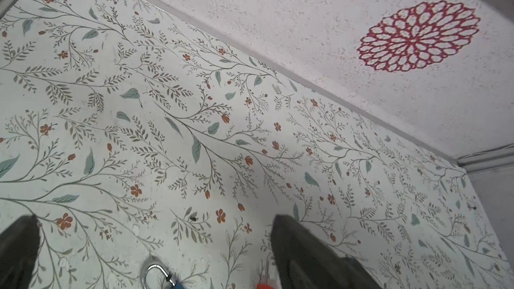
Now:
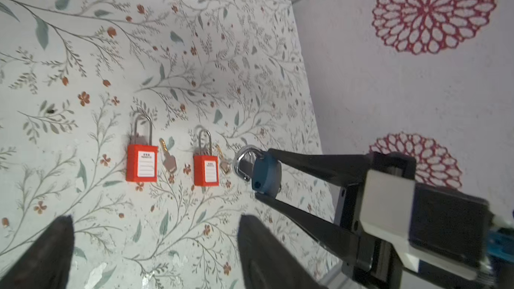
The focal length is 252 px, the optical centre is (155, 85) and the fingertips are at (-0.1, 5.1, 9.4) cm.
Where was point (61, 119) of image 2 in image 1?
[200, 229]
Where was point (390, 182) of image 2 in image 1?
out of view
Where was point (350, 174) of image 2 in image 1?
out of view
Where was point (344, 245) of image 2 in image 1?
out of view
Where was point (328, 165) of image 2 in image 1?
out of view
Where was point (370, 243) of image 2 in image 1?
out of view
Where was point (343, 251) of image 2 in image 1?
out of view
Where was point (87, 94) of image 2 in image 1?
[224, 212]
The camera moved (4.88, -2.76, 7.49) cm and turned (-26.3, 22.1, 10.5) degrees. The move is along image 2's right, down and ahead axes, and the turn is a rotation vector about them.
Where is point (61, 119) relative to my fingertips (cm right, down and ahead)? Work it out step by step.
In image 1: (200, 229)
Lens distortion: small
Corrected for the turn = (200, 229) rotated by (26.3, -22.1, -10.5) degrees = (113, 99)
Parallax in x = 113 - 61 = 52 px
Pixels from centre = 113 - 155 = -42 px
Depth = (focal length × move right - pixels from centre × move ahead) / parallax = (252 × 4.88 - (-42) × 7.49) / 52 = (1229.76 - (-314.58)) / 52 = 1544.34 / 52 = 29.7 cm
Right of the camera ≈ -11.0 cm
Down from the camera ≈ 3.7 cm
Offset = (right, down, depth) - fingertips = (-11.0, 3.7, 29.7) - (-0.1, 5.1, 9.4) = (-10.9, -1.4, 20.3) cm
If I closed now, would that point be between the fingertips? no
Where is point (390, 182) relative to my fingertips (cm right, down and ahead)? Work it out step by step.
In image 1: out of view, so can't triangulate
Estimated depth ≈ 14.1 cm
Right of the camera ≈ 13.3 cm
Down from the camera ≈ 5.1 cm
Offset = (right, down, depth) - fingertips = (13.3, 5.1, 14.1) - (-0.1, 5.1, 9.4) = (13.4, 0.0, 4.7) cm
If I closed now, would that point be between the fingertips? no
